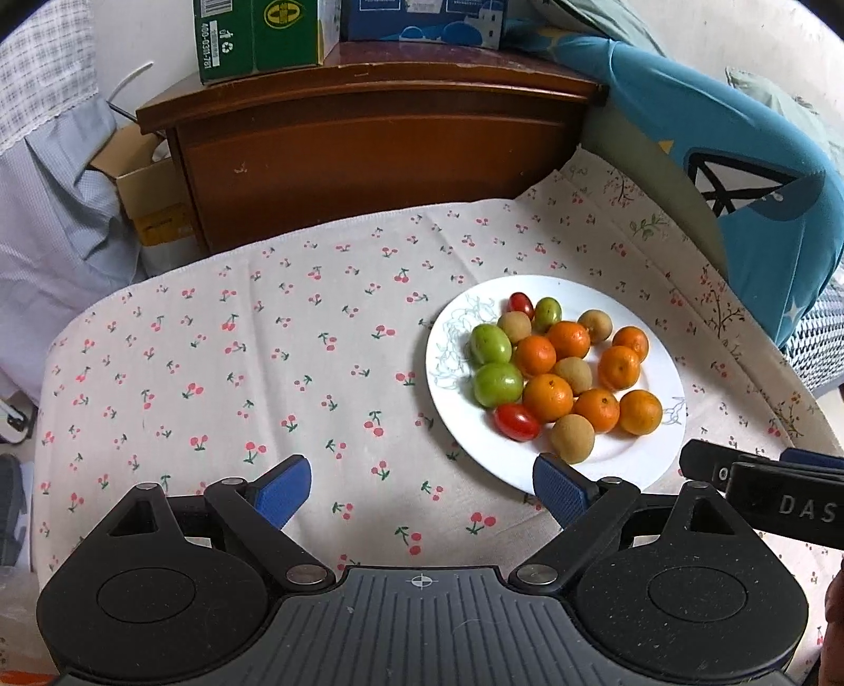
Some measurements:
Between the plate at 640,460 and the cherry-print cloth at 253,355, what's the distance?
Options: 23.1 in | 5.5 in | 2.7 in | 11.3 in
11.3 in

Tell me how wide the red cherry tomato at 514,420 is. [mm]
21 mm

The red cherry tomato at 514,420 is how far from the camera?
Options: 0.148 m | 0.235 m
0.235 m

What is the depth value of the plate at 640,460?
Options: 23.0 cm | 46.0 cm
23.0 cm

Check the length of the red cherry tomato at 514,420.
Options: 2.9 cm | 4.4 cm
2.9 cm

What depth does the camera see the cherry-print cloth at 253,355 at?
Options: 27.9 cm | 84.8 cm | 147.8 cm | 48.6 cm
27.9 cm

